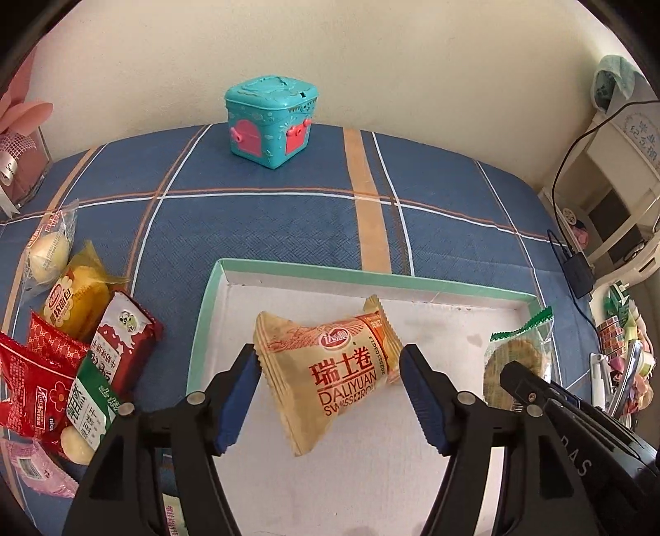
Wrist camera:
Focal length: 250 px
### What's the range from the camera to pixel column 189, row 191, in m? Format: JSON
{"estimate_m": 0.209}

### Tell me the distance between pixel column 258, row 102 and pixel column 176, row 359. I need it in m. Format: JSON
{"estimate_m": 0.217}

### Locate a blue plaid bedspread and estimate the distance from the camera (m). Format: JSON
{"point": [264, 215], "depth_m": 0.207}

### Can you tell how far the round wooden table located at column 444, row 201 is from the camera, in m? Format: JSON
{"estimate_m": null}

